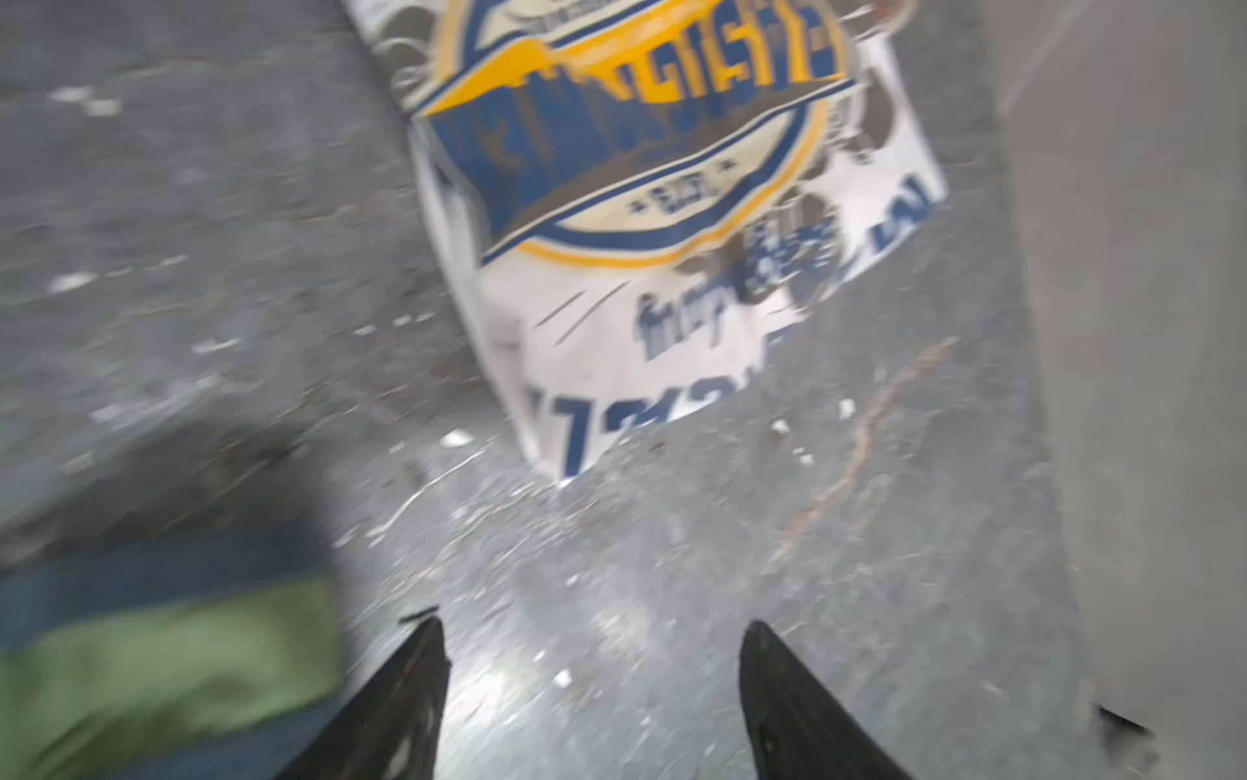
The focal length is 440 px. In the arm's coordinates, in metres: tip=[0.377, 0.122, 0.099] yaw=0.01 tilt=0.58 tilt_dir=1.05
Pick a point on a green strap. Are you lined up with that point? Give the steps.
Green strap: pixel (155, 662)
Spot straight below the gripper: (527, 527)
Offset right in the picture ≈ -0.099 m
Offset up in the picture ≈ -0.013 m
Picture right, in the arm's axes = (cos(yaw), sin(yaw)) = (cos(0.01), sin(0.01)) = (1.000, 0.010)
Picture up, in the arm's axes = (-sin(yaw), cos(yaw)) = (-0.010, 1.000)
Move = offset right × picture right + offset up × picture up = -0.099 × (1.000, 0.010) + (-0.013) × (-0.010, 1.000) = (-0.099, -0.014) m
New position = tip + move = (0.377, 0.122) + (-0.099, -0.014) = (0.278, 0.108) m
Distance to move = √((-0.099)² + (-0.014)²) = 0.100 m
Lined up (within 0.02 m)? 0.100 ≥ 0.02, so no
